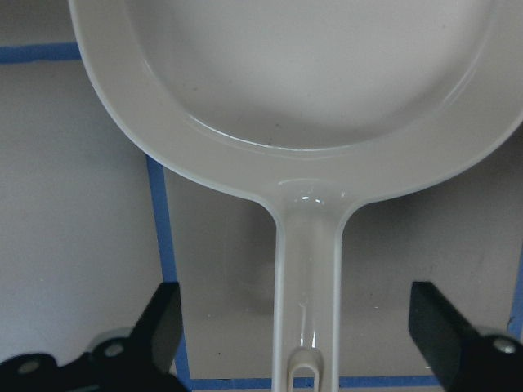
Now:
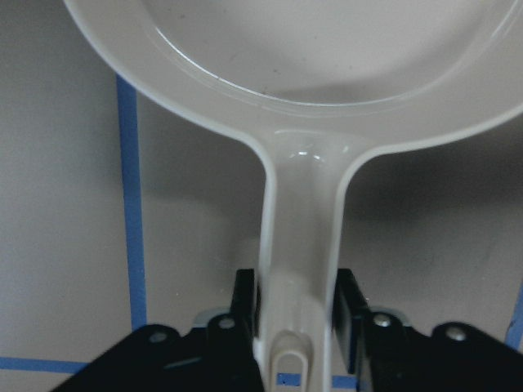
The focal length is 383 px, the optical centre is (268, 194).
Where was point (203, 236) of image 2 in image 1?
[227, 264]
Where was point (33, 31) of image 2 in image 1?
[71, 108]
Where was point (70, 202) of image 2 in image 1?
[113, 244]
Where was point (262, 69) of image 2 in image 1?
[265, 122]
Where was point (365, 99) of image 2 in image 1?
[356, 138]
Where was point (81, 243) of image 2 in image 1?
[124, 278]
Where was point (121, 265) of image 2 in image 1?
hidden
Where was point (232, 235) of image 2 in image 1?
[252, 261]
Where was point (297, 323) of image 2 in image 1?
[309, 340]
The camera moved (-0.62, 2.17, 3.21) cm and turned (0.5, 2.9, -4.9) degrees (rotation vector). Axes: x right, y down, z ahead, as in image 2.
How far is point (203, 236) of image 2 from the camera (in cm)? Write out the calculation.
Match in image 1: (227, 264)
Lens distortion: small
Corrected for the turn = (227, 264) rotated by (-0.5, -2.9, 4.9) degrees = (201, 263)
Disparity in y = 263 − 236 = 27 px
Pixels from centre = 263 − 194 = 69 px
Depth = (focal length × move down − pixels from centre × move ahead) / disparity = (383 × 2.17 − 69 × 3.21) / 27 = (831.11 − 221.49) / 27 = 609.62 / 27 = 22.6 cm
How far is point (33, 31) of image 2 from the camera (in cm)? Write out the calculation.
Match in image 1: (71, 108)
Lens distortion: small
Corrected for the turn = (71, 108) rotated by (-0.5, -2.9, 4.9) degrees = (55, 91)
Disparity in y = 91 − 31 = 60 px
Pixels from centre = 91 − 194 = -103 px
Depth = (focal length × move down − pixels from centre × move ahead) / disparity = (383 × 2.17 − (-103) × 3.21) / 60 = (831.11 − (-330.63)) / 60 = 1161.74 / 60 = 19.4 cm
